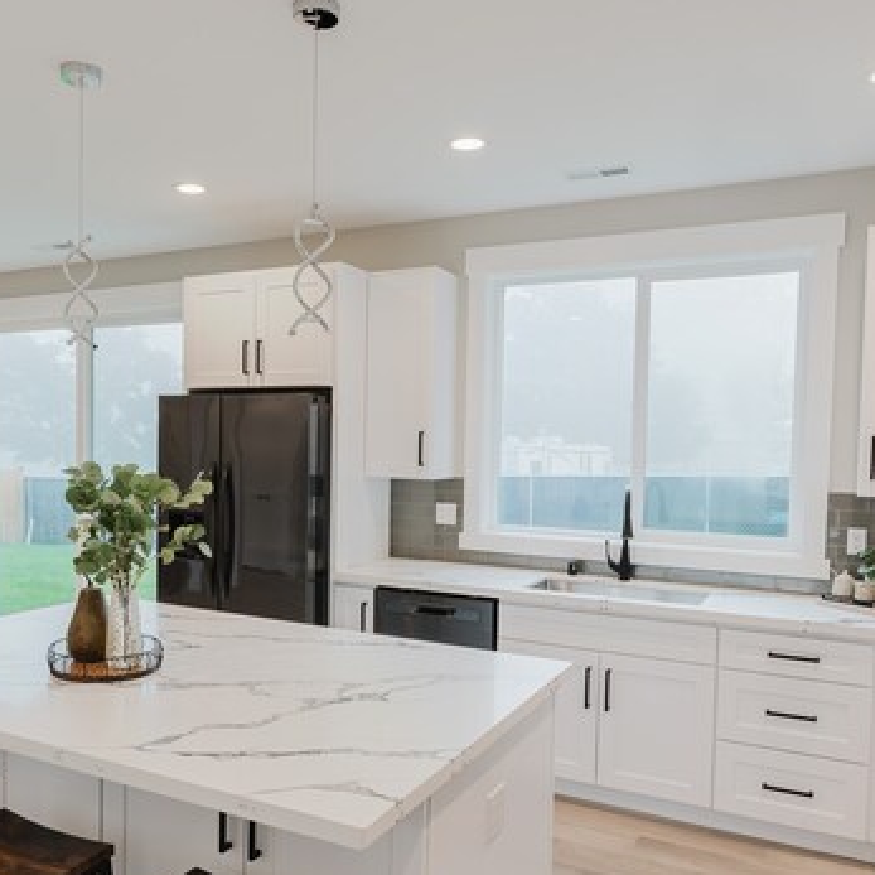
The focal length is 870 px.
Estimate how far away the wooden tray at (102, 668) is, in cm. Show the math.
Opposite edges: (47, 662), (164, 657)
Actual size ≈ 30.6 cm
Size in pixels = sqrt((164 - 47)^2 + (662 - 657)^2) = 117 px
Depth = focal length * actual size / size in pixels = 870 * 30.6 / 117 = 227.5 cm
